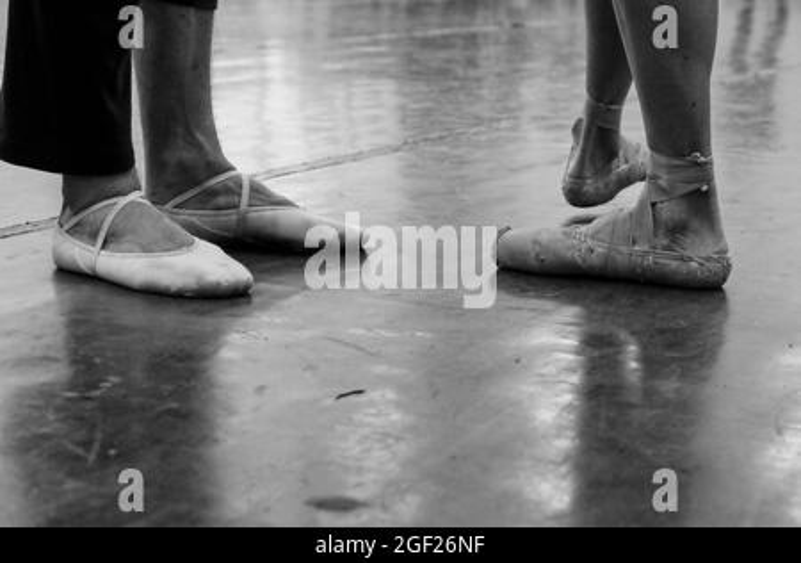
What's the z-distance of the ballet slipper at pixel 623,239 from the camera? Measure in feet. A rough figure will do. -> Roughly 7 ft
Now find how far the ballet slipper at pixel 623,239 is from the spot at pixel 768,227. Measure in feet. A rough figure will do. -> Roughly 1 ft
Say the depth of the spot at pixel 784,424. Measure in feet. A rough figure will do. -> Roughly 5 ft
